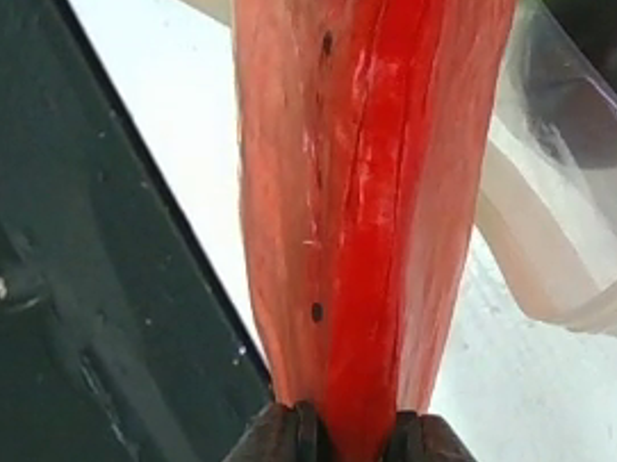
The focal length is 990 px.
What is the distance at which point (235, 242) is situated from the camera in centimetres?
33.8

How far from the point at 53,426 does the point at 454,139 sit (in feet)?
0.941

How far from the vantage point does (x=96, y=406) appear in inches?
14.42

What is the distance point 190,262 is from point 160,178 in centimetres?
3.0

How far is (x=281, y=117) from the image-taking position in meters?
0.144

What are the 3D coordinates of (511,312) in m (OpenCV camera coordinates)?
(0.064, 0.026, 0.305)

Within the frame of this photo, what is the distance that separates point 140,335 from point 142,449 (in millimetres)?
44

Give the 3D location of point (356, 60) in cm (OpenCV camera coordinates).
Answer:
(0.6, -1.9, 11.5)

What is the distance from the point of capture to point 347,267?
123 mm

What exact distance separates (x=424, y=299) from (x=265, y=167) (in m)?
0.034

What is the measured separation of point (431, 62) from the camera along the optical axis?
0.112 m

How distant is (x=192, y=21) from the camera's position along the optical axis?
328 mm

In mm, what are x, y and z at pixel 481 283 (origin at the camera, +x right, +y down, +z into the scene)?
(54, 17, 306)

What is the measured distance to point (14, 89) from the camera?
0.355 metres

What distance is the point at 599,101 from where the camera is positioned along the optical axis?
162 mm

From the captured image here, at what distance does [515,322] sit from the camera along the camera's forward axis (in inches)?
12.01
